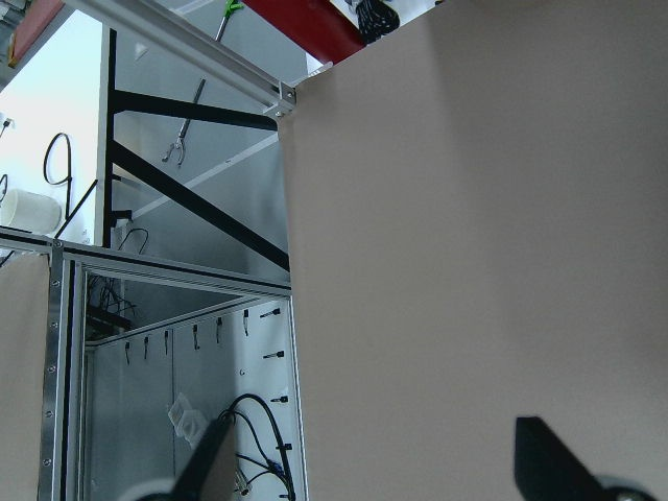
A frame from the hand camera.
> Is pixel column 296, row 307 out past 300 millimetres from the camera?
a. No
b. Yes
b. Yes
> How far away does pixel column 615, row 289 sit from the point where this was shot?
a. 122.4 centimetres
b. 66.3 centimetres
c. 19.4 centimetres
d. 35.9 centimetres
d. 35.9 centimetres
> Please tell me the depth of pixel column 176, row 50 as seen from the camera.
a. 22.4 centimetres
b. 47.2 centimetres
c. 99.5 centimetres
b. 47.2 centimetres
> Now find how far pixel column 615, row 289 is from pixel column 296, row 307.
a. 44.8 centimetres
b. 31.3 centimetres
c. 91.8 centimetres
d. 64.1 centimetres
b. 31.3 centimetres
